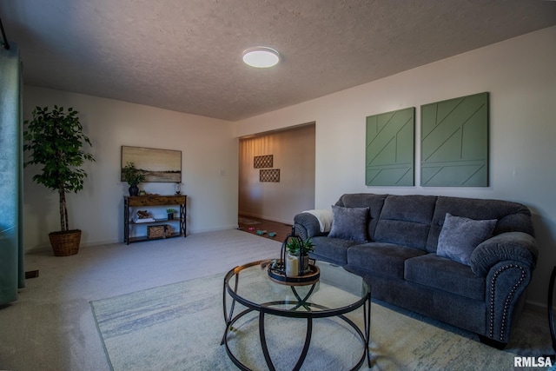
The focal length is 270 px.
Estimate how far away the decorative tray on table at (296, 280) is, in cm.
181.9
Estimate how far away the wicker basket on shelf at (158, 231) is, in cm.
497.3
